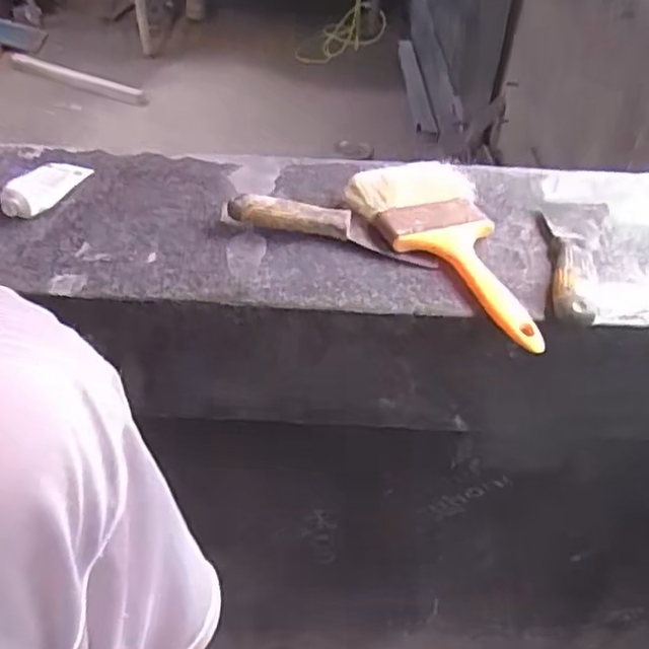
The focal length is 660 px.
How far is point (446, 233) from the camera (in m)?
0.523
